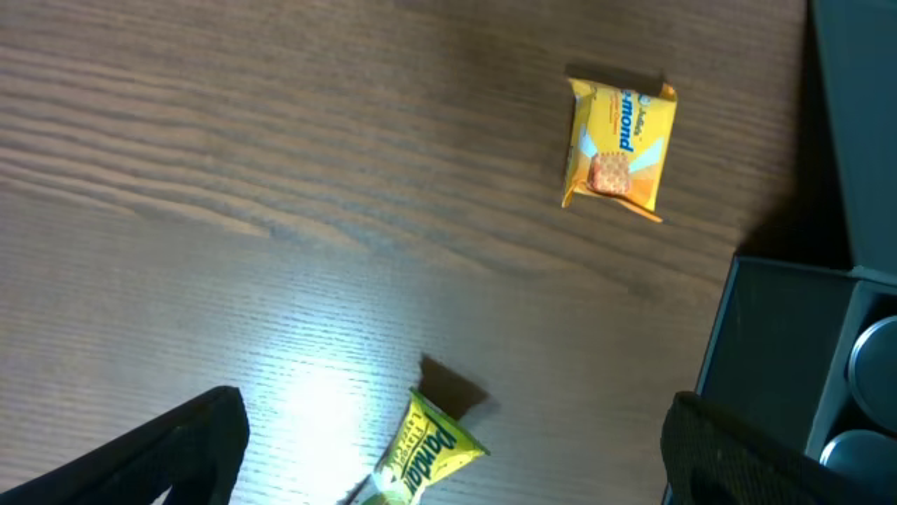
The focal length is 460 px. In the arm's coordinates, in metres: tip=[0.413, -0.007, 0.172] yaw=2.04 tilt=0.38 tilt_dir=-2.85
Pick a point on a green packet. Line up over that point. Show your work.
Green packet: pixel (435, 446)
Spot straight below the gripper: (427, 285)
Offset right in the image ≈ 0.004 m
Offset up in the image ≈ -0.084 m
Image right, in the arm's axes = (cos(yaw), sin(yaw)) = (cos(2.04), sin(2.04)) = (-0.452, 0.892)
Image up, in the arm's axes = (-sin(yaw), cos(yaw)) = (-0.892, -0.452)
Move = offset right × image right + offset up × image up = 0.004 × (-0.452, 0.892) + (-0.084) × (-0.892, -0.452) = (0.073, 0.042) m
Target = tip + move = (0.413, -0.007) + (0.073, 0.042) = (0.486, 0.035) m
Distance to move = √(0.073² + 0.042²) = 0.084 m
Lined up before moving (within 0.02 m)? 0.084 ≥ 0.02, so no
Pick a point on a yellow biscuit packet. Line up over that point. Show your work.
Yellow biscuit packet: pixel (621, 117)
Spot straight below the gripper: (427, 285)
Offset right in the image ≈ 0.102 m
Offset up in the image ≈ 0.096 m
Image right, in the arm's axes = (cos(yaw), sin(yaw)) = (cos(2.04), sin(2.04)) = (-0.452, 0.892)
Image up, in the arm's axes = (-sin(yaw), cos(yaw)) = (-0.892, -0.452)
Move = offset right × image right + offset up × image up = 0.102 × (-0.452, 0.892) + 0.096 × (-0.892, -0.452) = (-0.132, 0.048) m
Target = tip + move = (0.413, -0.007) + (-0.132, 0.048) = (0.281, 0.041) m
Distance to move = √((-0.132)² + 0.048²) = 0.140 m
Lined up before moving (within 0.02 m)? 0.140 ≥ 0.02, so no
